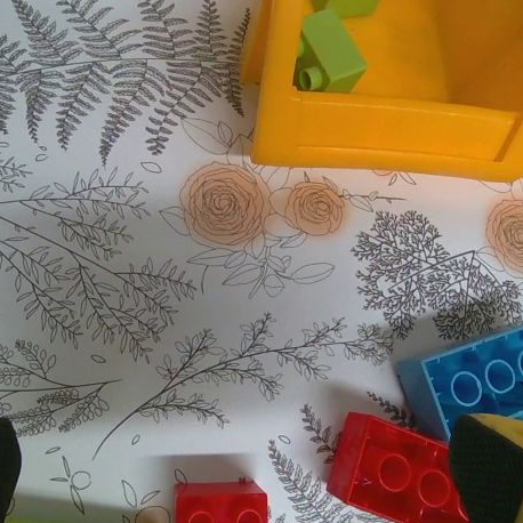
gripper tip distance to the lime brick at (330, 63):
15.5 centimeters
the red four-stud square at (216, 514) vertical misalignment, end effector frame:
down by 6.5 centimeters
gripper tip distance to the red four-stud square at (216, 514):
7.1 centimeters
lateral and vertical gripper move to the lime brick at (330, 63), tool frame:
right by 4.1 centimeters, up by 7.1 centimeters
